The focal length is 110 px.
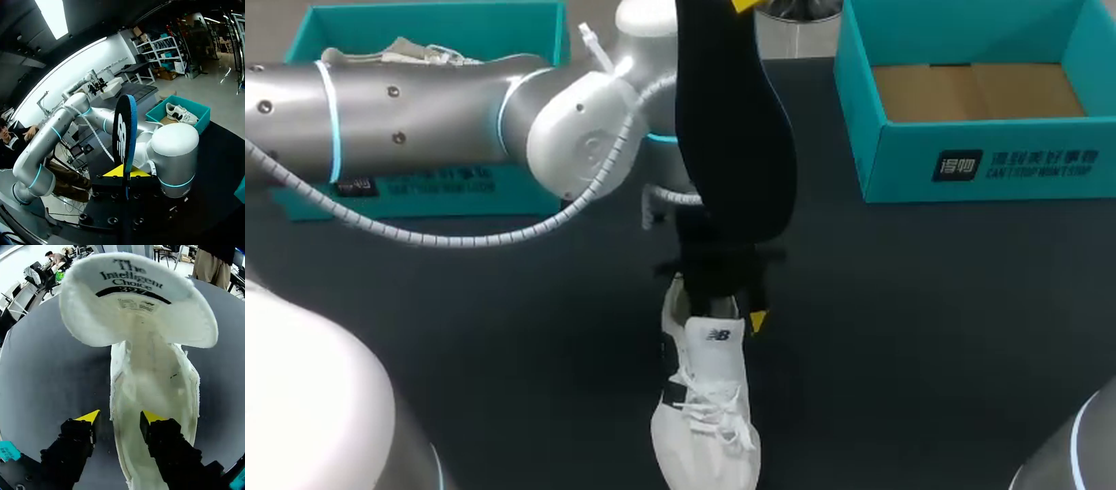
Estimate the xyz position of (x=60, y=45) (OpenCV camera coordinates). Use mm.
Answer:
(-2624, -3230, 3032)

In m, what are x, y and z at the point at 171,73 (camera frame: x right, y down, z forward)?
(1.628, -1.687, 3.094)

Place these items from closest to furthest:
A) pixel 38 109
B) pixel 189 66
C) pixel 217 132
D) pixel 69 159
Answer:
pixel 217 132, pixel 69 159, pixel 189 66, pixel 38 109

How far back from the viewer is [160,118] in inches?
33.45

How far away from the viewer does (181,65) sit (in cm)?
268.1

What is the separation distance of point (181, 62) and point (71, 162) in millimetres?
3953

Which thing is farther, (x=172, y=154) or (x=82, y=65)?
(x=82, y=65)

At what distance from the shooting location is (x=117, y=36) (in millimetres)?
3763

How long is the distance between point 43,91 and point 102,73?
9.099ft

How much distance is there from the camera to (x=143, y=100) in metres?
1.382

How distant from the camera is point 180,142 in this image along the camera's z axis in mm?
159

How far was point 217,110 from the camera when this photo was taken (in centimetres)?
139.1

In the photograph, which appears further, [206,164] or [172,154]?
[206,164]

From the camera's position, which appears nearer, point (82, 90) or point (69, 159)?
point (69, 159)

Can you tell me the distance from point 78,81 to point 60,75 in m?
3.382

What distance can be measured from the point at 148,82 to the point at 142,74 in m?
0.590

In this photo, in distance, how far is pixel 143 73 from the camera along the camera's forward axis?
4016 mm

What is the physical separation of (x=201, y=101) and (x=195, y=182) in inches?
80.16

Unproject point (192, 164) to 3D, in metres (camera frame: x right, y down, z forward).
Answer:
(0.136, 0.082, 0.167)

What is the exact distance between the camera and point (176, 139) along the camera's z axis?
16.6 cm

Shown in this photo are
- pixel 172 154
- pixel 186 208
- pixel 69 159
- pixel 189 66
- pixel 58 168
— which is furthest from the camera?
pixel 189 66

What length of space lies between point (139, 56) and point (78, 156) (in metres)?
4.332

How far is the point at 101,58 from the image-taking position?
13.070 ft
